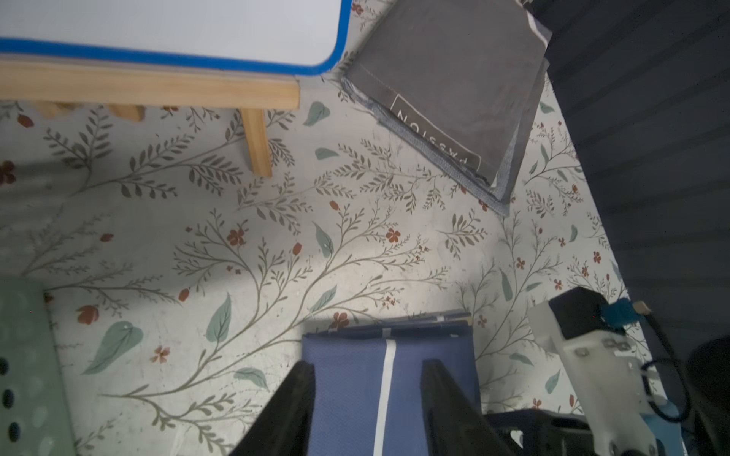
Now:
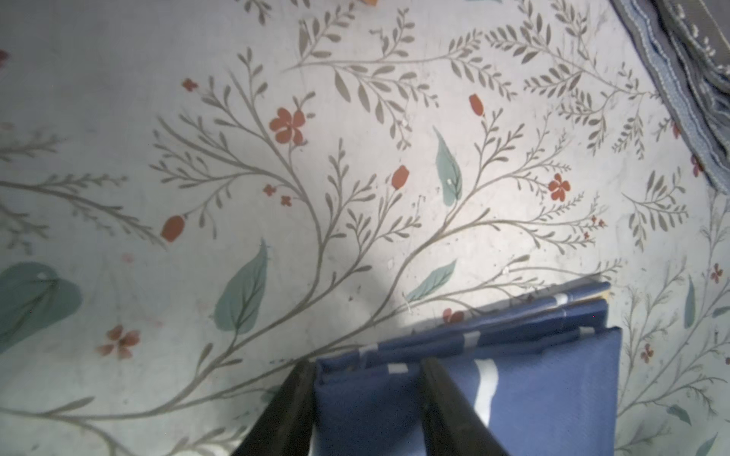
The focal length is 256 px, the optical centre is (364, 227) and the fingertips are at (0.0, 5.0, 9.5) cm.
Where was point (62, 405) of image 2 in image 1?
[134, 390]
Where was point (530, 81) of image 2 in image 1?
[363, 187]
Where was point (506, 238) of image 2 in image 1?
[365, 268]
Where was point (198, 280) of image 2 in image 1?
[197, 317]
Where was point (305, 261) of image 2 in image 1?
[251, 299]
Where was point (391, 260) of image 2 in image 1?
[298, 291]
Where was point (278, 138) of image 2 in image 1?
[231, 243]
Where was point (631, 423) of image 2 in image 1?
[483, 369]
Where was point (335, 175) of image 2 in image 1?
[262, 255]
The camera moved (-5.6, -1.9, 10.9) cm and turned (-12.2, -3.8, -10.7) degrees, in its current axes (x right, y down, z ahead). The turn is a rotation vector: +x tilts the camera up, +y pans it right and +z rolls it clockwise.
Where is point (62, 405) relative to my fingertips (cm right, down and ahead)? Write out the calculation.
Match in image 1: (134, 390)
Lens distortion: small
Corrected for the turn = (134, 390) rotated by (12.2, 3.8, 10.7) degrees = (162, 279)
Disparity in y = 279 - 405 = -126 px
Pixels from centre = 279 - 227 = 52 px
Depth = (focal length * move down - pixels from centre * move ahead) / disparity = (256 * (-1.9) - 52 * 10.9) / (-126) = (-486.4 - 566.8) / (-126) = -1053.2 / (-126) = 8.4 cm
Right of the camera ≈ -10.0 cm
Down from the camera ≈ 5.5 cm
Offset = (right, down, depth) - fingertips = (-10.0, 5.5, 8.4) - (0.0, 5.0, 9.5) = (-10.0, 0.5, -1.1) cm
Between the fingers? no
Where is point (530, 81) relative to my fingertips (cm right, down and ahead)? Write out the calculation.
Match in image 1: (363, 187)
Lens distortion: small
Corrected for the turn = (363, 187) rotated by (12.2, 3.8, 10.7) degrees = (394, 131)
Disparity in x = 394 - 530 = -136 px
Pixels from centre = 394 - 364 = 30 px
Depth = (focal length * move right - pixels from centre * move ahead) / disparity = (256 * (-5.6) - 30 * 10.9) / (-136) = (-1433.6 - 327) / (-136) = -1760.6 / (-136) = 12.9 cm
Right of the camera ≈ 8.4 cm
Down from the camera ≈ -6.9 cm
Offset = (right, down, depth) - fingertips = (8.4, -6.9, 12.9) - (0.0, 5.0, 9.5) = (8.4, -11.9, 3.4) cm
Between the fingers? no
